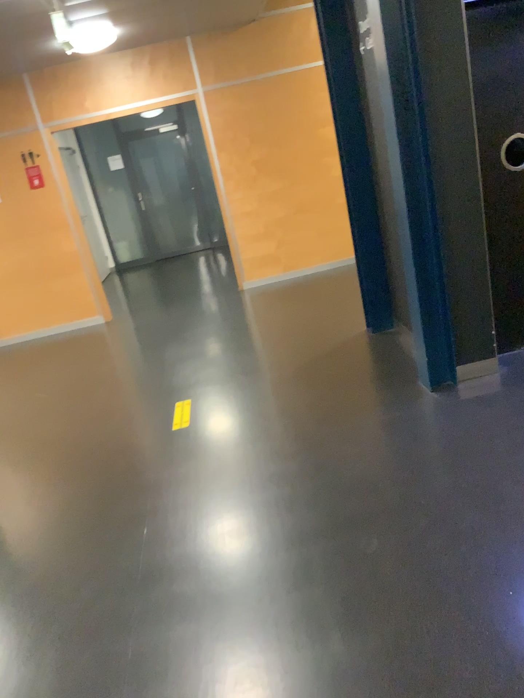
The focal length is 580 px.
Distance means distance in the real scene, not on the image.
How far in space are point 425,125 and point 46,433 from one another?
2857mm

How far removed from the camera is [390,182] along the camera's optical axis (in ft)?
10.1

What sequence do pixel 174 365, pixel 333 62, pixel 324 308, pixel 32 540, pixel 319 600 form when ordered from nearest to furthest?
1. pixel 319 600
2. pixel 32 540
3. pixel 333 62
4. pixel 174 365
5. pixel 324 308

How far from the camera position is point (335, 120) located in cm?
382

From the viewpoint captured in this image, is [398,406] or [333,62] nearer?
[398,406]

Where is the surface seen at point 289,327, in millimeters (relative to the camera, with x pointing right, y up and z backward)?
(227, 113, -4633)

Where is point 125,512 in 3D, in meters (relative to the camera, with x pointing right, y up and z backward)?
(-0.61, -0.78, -2.65)

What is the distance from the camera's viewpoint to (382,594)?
6.16 feet

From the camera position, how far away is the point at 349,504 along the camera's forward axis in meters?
2.36

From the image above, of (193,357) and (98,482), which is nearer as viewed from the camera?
(98,482)

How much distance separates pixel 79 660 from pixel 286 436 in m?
1.44

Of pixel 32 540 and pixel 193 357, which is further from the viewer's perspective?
pixel 193 357

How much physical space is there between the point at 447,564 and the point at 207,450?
1452 millimetres

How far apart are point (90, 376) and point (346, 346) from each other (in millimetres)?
2074

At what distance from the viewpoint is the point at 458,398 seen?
300cm

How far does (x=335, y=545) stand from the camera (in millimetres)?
2146

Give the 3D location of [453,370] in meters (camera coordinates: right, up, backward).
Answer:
(1.05, -0.16, -3.17)

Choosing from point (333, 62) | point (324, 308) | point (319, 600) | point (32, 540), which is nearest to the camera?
point (319, 600)

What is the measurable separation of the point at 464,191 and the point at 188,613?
227cm

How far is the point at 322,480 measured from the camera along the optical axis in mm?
2566

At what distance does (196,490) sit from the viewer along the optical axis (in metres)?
2.70

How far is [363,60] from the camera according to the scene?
138 inches

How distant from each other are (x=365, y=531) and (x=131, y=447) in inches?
62.0
